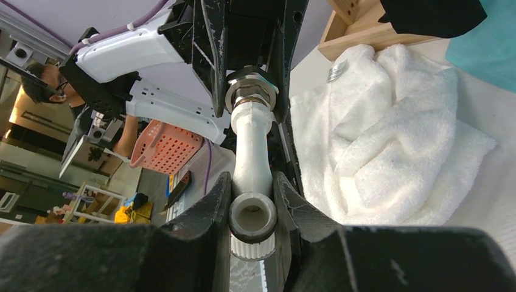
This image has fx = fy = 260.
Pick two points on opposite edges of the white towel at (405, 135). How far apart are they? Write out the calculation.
Physical span ≈ 32.5 cm
Edges: (293, 135), (485, 135)
Span in pixels = 485 - 293 = 192 px
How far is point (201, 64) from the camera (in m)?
0.228
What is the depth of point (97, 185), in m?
5.202
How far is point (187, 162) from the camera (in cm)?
104.2
